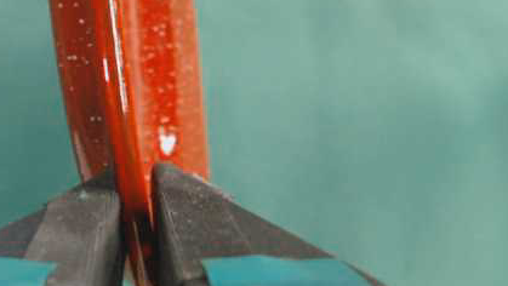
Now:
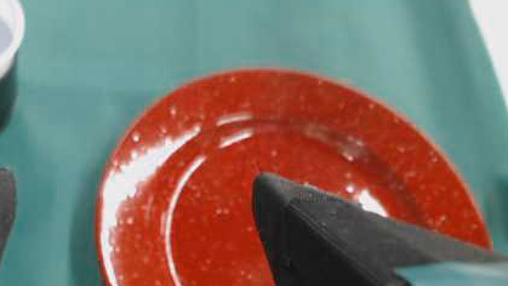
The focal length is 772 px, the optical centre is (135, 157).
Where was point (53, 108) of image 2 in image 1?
out of view
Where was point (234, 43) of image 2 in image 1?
out of view
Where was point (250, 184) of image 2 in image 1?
hidden
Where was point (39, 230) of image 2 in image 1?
out of view
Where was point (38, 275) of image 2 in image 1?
out of view
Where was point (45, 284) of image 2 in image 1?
out of view
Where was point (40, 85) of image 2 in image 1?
out of view
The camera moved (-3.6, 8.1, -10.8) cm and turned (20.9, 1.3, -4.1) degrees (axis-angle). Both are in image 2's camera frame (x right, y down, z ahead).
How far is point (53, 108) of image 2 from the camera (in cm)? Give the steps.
Match in image 1: out of view, so can't triangulate
Estimated depth ≈ 53.3 cm
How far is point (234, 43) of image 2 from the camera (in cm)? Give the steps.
Match in image 1: out of view, so can't triangulate
Estimated depth ≈ 58.7 cm
